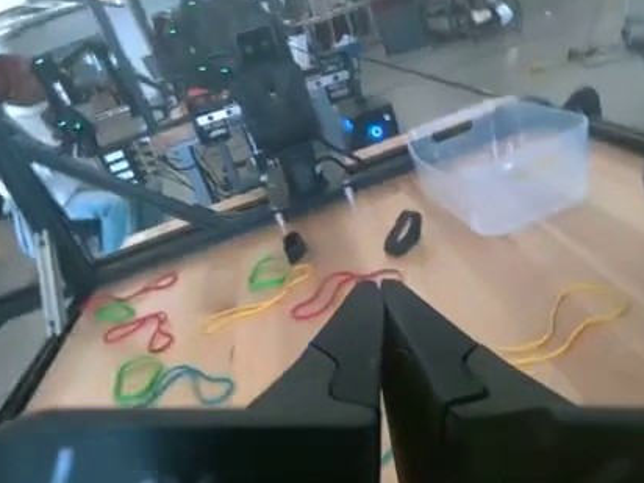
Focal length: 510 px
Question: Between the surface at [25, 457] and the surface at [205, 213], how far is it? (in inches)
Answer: 28.5

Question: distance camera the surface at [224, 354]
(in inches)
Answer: 19.3

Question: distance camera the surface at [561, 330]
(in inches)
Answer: 14.5

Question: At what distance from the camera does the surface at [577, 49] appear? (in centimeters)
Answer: 401.8

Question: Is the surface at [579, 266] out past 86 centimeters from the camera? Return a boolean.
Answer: false

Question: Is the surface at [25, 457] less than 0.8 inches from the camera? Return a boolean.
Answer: false

